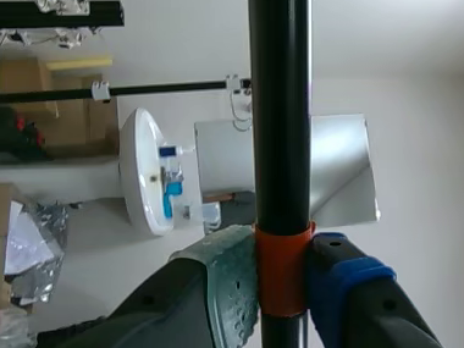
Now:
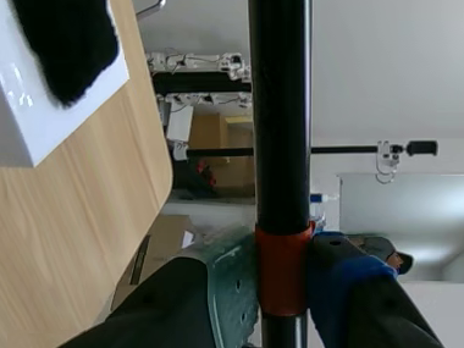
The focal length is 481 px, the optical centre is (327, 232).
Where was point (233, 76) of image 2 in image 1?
[43, 6]
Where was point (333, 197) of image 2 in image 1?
[189, 149]
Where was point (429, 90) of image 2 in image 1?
hidden
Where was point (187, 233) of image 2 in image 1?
[14, 204]
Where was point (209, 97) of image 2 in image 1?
[17, 35]
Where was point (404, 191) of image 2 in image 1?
hidden
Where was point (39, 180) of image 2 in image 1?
out of view
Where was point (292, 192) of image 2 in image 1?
on the gripper
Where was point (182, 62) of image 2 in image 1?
out of view
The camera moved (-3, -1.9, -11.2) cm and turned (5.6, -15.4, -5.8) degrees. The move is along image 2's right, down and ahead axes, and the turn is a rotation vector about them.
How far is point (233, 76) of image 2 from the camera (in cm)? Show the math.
Same point in image 1: (43, 6)
Lens distortion: too large to triangulate
Depth ≈ 189.4 cm
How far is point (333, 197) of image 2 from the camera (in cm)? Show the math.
Same point in image 1: (189, 149)
Lens distortion: small
With the camera's turn undone = (189, 149) rotated by (-5.6, 15.4, 5.8) degrees = (329, 193)
Parallax in x = 329 - 333 = -4 px, too small to triangulate
Depth ≈ 278.5 cm
